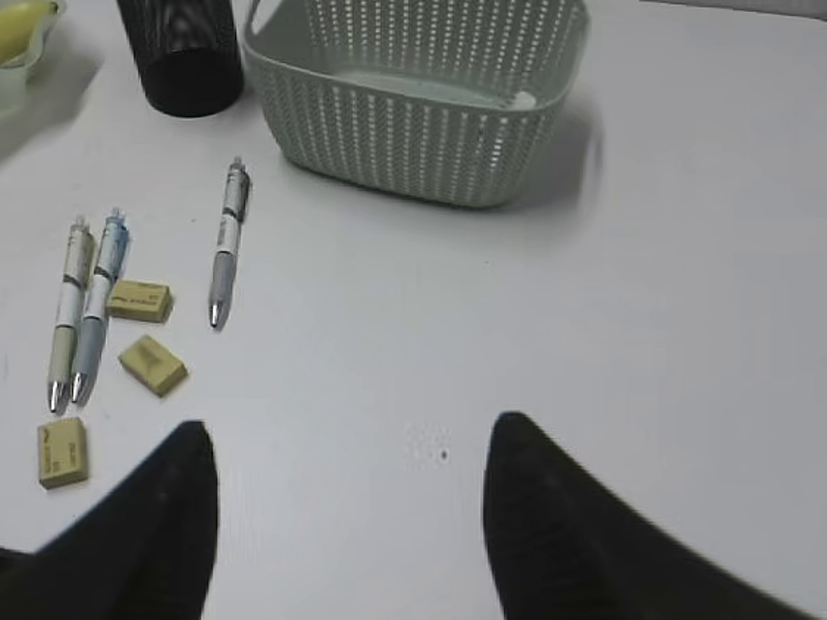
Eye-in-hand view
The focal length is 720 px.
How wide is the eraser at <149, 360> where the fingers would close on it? 21 mm.
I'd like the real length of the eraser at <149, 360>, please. 33 mm.
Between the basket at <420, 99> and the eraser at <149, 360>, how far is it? 207 mm.
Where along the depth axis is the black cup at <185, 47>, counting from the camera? 488 mm.
